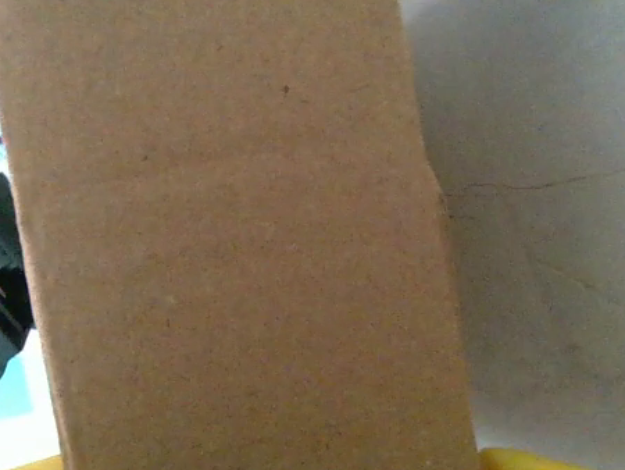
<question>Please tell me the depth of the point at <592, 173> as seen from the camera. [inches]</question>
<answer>4.3 inches</answer>
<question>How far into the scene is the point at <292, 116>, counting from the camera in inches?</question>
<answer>2.9 inches</answer>
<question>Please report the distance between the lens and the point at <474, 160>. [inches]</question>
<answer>5.6 inches</answer>
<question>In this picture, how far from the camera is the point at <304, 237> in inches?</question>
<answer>2.8 inches</answer>
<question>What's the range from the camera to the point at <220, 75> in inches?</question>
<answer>2.8 inches</answer>
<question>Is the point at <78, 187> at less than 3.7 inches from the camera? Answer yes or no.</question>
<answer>Yes</answer>
